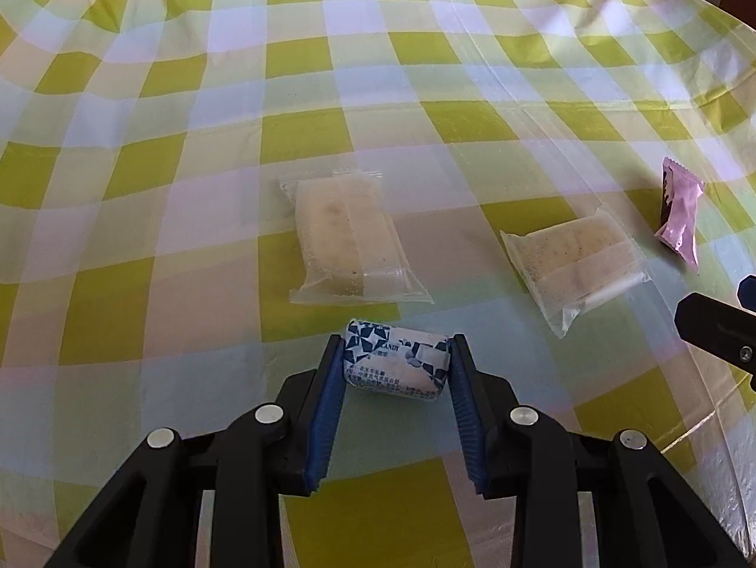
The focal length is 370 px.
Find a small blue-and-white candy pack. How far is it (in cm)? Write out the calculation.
Position in the image: (384, 358)
Endpoints: (389, 393), (400, 328)
Apparent span = √((400 − 389)² + (393 − 328)²) = 66 px
Physical span ≈ 2.2 cm
Depth = focal length × physical span ÷ apparent span = 370 × 2.2 ÷ 66 = 12.3 cm
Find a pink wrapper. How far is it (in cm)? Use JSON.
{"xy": [681, 186], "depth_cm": 18.2}
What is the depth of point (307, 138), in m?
0.216
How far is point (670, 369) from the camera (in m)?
0.135
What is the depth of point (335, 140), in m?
0.216
